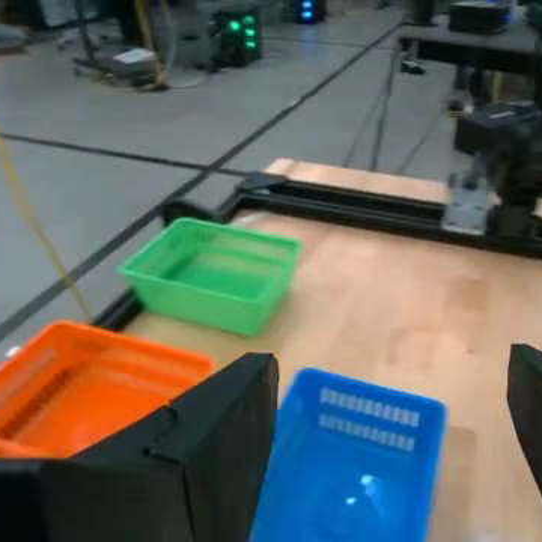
Measure how far the blue plastic tray at column 353, row 464 sits above or below the gripper's centerline in the wrist view. Measure in cm. Answer: 20.3 centimetres down.
For the blue plastic tray at column 353, row 464, what's the left/right correction for the gripper? Measure in cm. Answer: 0.5 centimetres to the left.
How much more must the gripper move forward for its fingers to be level with the blue plastic tray at column 353, row 464? Measure in cm. Answer: About 19.9 centimetres.
